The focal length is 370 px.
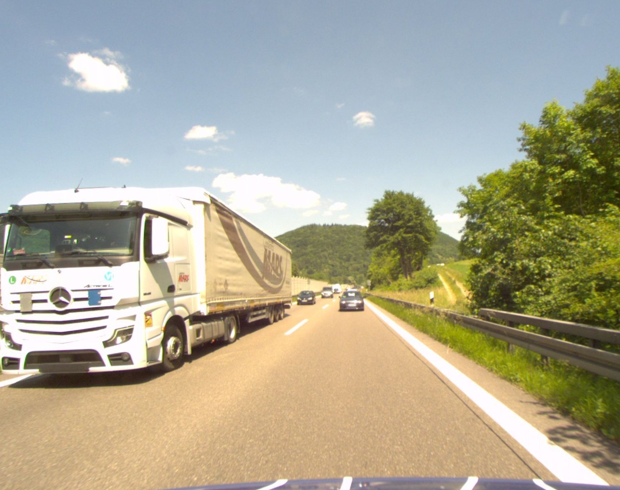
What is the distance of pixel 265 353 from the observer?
9.94 meters

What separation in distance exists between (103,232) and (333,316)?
1484cm

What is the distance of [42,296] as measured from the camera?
6569mm

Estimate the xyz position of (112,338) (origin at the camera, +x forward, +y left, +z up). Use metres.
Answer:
(6.38, 3.24, -1.58)

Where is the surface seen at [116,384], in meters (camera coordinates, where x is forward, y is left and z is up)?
(7.17, 3.62, -2.66)

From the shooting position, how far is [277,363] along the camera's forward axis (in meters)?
8.42

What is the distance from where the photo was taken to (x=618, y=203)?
1278cm

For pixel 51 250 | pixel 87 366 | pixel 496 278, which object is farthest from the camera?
pixel 496 278

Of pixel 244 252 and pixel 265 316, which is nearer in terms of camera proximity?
pixel 244 252

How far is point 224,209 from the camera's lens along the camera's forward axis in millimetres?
10961

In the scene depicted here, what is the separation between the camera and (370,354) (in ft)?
29.1

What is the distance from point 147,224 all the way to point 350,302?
20.1m

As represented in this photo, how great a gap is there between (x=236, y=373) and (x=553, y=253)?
308 inches

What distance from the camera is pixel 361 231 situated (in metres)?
58.2

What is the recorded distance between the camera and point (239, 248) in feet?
39.8

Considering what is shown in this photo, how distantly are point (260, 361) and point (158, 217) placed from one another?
3888 millimetres

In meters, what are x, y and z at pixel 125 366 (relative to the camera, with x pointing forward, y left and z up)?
(6.39, 3.06, -2.06)

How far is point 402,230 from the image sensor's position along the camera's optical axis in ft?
173

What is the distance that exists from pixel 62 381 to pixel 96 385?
89 cm

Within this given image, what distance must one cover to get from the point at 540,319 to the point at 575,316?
6.36 feet

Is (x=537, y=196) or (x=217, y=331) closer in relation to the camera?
(x=217, y=331)

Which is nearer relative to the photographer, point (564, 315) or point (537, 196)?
point (564, 315)

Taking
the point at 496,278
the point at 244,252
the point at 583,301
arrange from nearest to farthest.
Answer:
the point at 583,301 → the point at 496,278 → the point at 244,252
